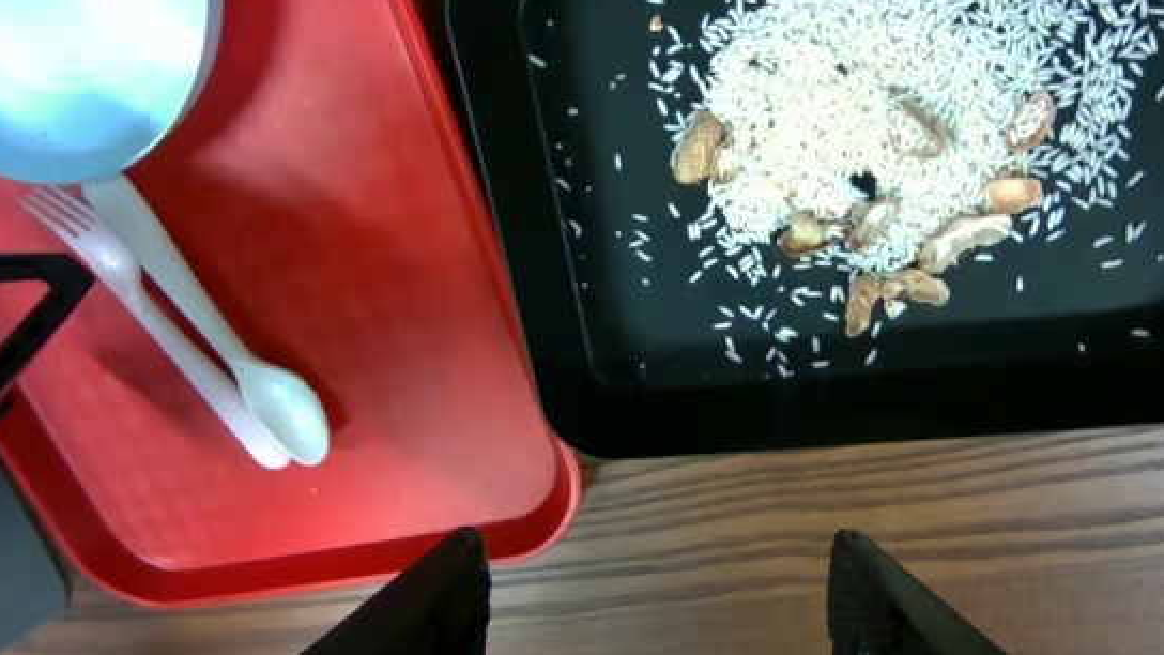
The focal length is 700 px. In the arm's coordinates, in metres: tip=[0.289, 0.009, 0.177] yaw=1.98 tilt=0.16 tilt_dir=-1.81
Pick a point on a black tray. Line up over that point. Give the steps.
Black tray: pixel (985, 371)
Going straight down, the gripper lands at: (718, 243)
Gap right in the image ≈ 0.104 m
Gap up in the image ≈ -0.046 m
Image right, in the arm's axes = (cos(yaw), sin(yaw)) = (cos(1.98), sin(1.98)) = (-0.398, 0.917)
Image up, in the arm's axes = (-sin(yaw), cos(yaw)) = (-0.917, -0.398)
Move = gap right · image right + gap up · image up = 0.104 · (-0.398, 0.917) + (-0.046) · (-0.917, -0.398) = (0.001, 0.114) m
Goal = tip + move = (0.289, 0.009) + (0.001, 0.114) = (0.290, 0.123) m
Distance to move = √(0.001² + 0.114²) = 0.114 m
Lined up to begin with (within 0.02 m)? 0.114 ≥ 0.02, so no
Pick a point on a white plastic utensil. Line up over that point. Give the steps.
White plastic utensil: pixel (52, 204)
Going straight down, the gripper lands at: (718, 243)
Gap right in the image ≈ -0.293 m
Gap up in the image ≈ 0.005 m
Image right, in the arm's axes = (cos(yaw), sin(yaw)) = (cos(1.98), sin(1.98)) = (-0.398, 0.917)
Image up, in the arm's axes = (-sin(yaw), cos(yaw)) = (-0.917, -0.398)
Move = gap right · image right + gap up · image up = -0.293 · (-0.398, 0.917) + 0.005 · (-0.917, -0.398) = (0.112, -0.271) m
Goal = tip + move = (0.289, 0.009) + (0.112, -0.271) = (0.401, -0.262) m
Distance to move = √(0.112² + (-0.271)²) = 0.293 m
Lined up to begin with (within 0.02 m)? 0.293 ≥ 0.02, so no
